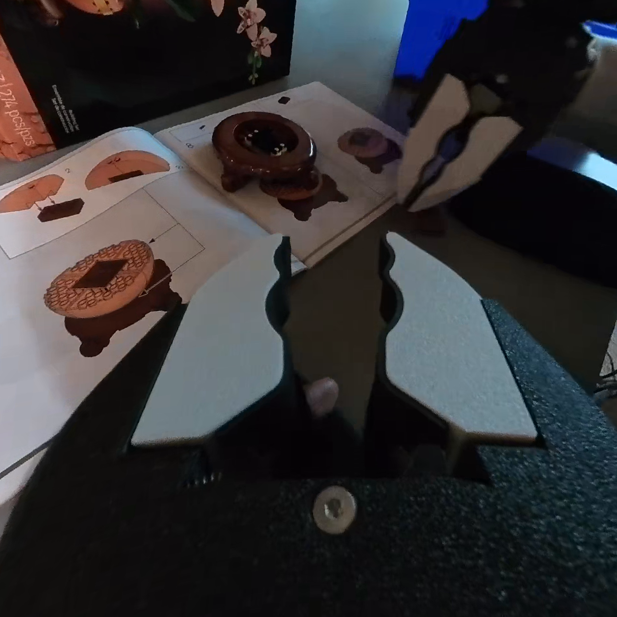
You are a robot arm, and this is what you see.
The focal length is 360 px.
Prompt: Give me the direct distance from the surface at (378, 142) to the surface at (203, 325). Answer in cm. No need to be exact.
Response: About 30 centimetres

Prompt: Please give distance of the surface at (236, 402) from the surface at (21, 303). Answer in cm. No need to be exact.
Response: About 19 centimetres

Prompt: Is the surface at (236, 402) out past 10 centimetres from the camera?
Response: Nope

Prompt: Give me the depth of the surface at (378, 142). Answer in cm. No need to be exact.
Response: About 32 centimetres

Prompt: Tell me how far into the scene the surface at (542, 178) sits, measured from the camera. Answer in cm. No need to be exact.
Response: About 30 centimetres

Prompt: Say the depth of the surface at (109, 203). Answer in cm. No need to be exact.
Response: About 24 centimetres

